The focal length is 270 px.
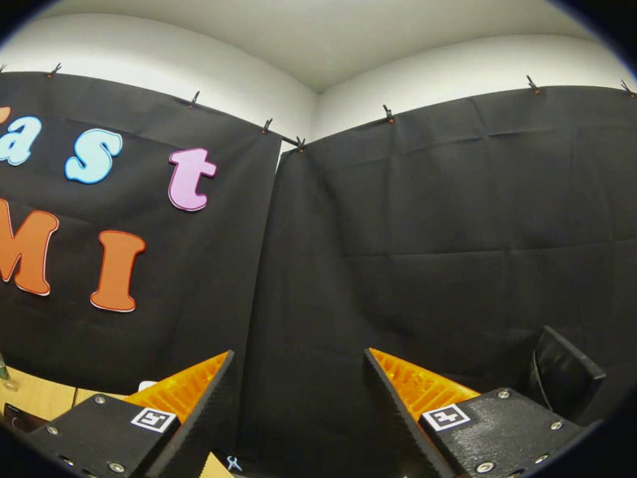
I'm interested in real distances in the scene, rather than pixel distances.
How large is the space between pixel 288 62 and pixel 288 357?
306.1 centimetres

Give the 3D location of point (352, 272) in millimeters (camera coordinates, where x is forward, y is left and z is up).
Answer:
(903, -119, -134)

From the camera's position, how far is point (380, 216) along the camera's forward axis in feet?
2.888

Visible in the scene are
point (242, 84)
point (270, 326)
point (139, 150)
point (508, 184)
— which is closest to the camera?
point (508, 184)

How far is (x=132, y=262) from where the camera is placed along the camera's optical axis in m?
0.701

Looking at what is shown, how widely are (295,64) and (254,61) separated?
471mm

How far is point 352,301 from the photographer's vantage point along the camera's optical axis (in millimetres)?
866

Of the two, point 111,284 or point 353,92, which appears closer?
point 111,284

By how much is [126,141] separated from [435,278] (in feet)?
3.879

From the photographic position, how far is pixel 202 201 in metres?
0.952

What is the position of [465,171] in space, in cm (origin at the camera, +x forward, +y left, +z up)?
(68.1, -45.2, 22.9)

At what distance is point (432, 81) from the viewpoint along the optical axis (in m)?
1.681

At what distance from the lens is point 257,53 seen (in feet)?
6.885

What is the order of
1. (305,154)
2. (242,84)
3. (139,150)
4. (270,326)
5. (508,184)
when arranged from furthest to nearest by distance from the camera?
1. (242,84)
2. (305,154)
3. (270,326)
4. (139,150)
5. (508,184)

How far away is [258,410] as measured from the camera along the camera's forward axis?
36.77 inches

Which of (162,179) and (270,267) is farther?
(270,267)

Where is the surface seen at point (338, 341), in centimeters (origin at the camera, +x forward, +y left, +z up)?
(83.0, -7.3, -39.5)

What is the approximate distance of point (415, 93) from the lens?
1.793 m

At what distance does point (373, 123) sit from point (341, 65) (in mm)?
1981

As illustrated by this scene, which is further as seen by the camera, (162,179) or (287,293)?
(287,293)

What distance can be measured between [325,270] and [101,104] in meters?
1.202

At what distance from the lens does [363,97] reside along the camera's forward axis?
224.1cm

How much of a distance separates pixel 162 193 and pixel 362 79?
2.561 metres
